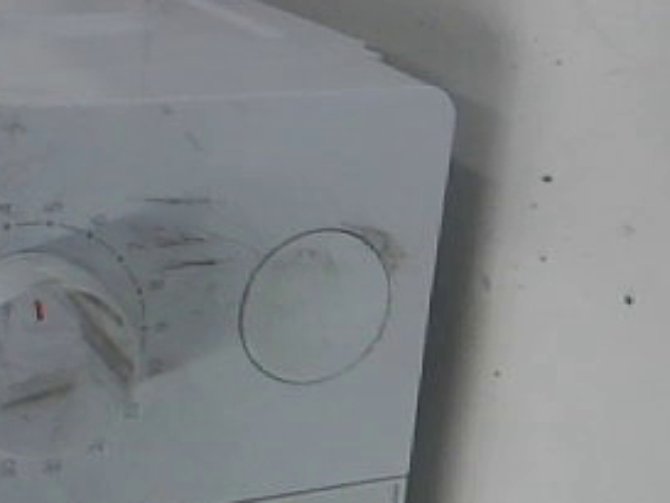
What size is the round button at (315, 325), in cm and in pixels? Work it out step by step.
True size ≈ 3.4 cm
Endpoints: (315, 231), (315, 381)
Size in the image = 381 - 231 = 150 px
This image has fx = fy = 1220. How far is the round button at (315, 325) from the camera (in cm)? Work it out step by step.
Depth = focal length × true size / size in the image = 1220 × 3.4 / 150 = 27.7 cm
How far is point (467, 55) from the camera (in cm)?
28.2
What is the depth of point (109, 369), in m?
0.239
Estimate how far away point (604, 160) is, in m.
0.241
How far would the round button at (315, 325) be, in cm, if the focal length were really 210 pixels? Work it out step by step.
Depth = focal length × true size / size in the image = 210 × 3.4 / 150 = 4.8 cm
